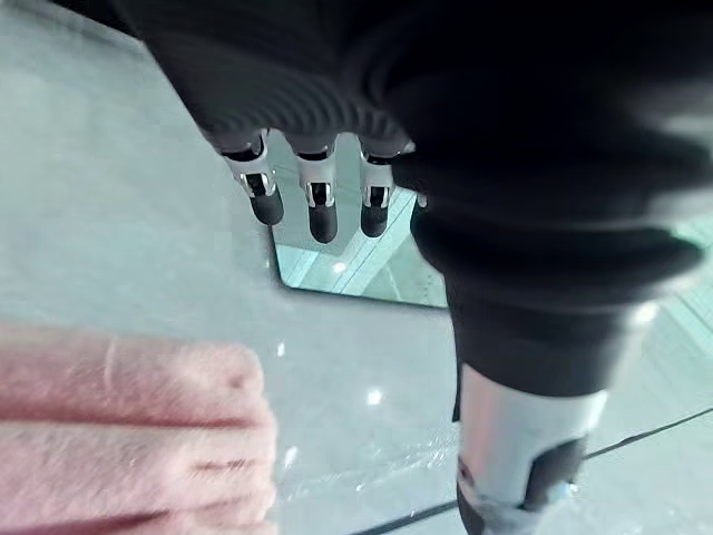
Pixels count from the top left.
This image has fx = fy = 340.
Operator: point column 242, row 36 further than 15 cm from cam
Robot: no
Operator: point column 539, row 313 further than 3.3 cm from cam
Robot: yes
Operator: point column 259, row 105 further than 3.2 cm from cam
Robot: yes
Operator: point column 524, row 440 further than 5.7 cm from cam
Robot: yes
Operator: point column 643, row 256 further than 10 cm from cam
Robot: no
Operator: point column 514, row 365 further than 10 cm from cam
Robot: no
